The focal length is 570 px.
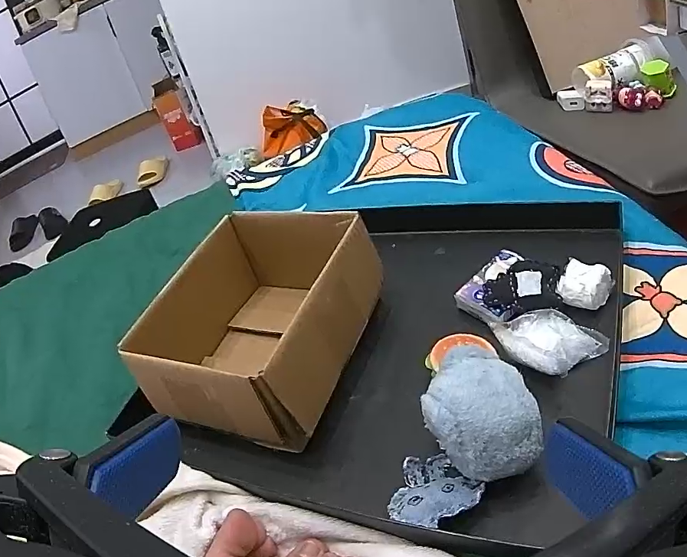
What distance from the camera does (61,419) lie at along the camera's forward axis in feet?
1.826

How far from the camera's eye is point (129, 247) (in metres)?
0.814

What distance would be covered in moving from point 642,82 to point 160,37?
5.309 feet

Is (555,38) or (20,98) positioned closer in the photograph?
(555,38)

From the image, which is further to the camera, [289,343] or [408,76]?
[408,76]

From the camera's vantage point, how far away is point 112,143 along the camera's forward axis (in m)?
2.757

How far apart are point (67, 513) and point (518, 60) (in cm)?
98.4

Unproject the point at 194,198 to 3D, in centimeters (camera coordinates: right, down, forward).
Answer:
(-23.6, -12.7, 88.0)

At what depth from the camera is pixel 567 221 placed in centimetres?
53.1

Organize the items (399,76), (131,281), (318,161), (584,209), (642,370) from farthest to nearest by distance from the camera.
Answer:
(399,76) → (318,161) → (131,281) → (584,209) → (642,370)

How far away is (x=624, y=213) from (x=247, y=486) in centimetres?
44.0

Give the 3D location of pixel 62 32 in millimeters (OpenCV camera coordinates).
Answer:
(-1394, -1210, 2388)

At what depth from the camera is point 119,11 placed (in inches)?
95.32

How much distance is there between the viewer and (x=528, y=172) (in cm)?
64.4

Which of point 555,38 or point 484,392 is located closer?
point 484,392

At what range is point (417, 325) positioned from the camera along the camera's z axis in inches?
20.03

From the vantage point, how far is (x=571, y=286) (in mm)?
447

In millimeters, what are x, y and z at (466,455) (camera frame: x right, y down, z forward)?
(76, 110, 339)

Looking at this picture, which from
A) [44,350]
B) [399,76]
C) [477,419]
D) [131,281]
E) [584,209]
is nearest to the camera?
[477,419]

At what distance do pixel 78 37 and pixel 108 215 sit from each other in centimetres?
151.8

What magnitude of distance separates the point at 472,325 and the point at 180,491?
0.277 m

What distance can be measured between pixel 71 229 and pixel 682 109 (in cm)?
150.6

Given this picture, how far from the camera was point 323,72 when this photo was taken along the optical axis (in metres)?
1.751
